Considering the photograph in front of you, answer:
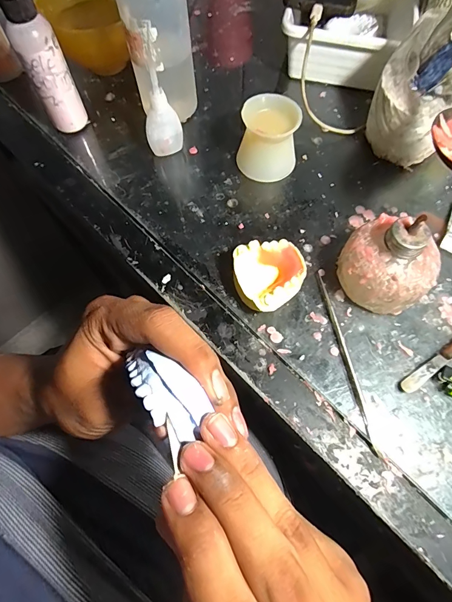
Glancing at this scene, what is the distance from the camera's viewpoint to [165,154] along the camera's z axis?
37.1 centimetres

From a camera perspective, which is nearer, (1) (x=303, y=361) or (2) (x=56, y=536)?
(2) (x=56, y=536)

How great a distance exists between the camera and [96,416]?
18.7 centimetres

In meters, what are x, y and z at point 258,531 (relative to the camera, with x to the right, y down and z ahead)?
(0.011, 0.080, 0.117)

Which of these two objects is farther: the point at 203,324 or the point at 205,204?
the point at 205,204

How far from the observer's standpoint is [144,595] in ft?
0.693

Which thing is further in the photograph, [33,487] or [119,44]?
[119,44]

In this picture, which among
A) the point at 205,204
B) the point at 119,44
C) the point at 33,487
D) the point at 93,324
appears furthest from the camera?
the point at 119,44

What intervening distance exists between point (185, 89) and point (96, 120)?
4.19 inches

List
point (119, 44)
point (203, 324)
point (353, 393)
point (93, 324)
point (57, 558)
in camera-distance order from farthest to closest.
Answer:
1. point (119, 44)
2. point (203, 324)
3. point (353, 393)
4. point (57, 558)
5. point (93, 324)

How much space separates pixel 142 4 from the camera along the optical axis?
0.972 ft

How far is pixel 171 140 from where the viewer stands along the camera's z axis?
0.361m

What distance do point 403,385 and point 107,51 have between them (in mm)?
453

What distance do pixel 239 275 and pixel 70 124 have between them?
25.3cm

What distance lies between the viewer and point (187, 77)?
1.176ft

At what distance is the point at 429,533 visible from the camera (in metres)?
0.236

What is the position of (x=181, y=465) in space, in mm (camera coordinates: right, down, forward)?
(-18, 67, 138)

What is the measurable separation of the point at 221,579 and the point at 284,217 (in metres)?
0.298

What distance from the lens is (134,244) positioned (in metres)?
0.335

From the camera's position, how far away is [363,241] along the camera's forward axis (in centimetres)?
27.6

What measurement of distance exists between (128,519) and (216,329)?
0.153 metres

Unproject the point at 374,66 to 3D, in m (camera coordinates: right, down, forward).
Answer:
(0.164, -0.259, 0.385)

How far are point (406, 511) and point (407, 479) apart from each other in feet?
0.071
